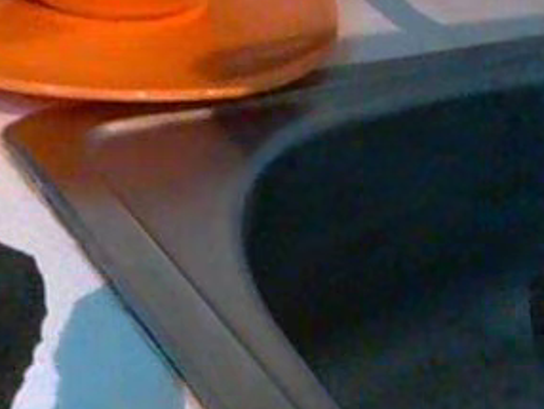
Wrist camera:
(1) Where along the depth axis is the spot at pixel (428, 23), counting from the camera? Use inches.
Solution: 17 inches.
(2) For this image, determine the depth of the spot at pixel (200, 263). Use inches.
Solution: 9 inches.
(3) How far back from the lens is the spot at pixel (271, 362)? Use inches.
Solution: 8 inches.
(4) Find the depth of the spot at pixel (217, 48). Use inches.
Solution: 13 inches.
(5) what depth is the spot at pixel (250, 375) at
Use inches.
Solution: 8 inches.
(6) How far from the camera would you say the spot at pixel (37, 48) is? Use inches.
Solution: 12 inches.
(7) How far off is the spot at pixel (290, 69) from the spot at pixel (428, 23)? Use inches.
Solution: 6 inches.
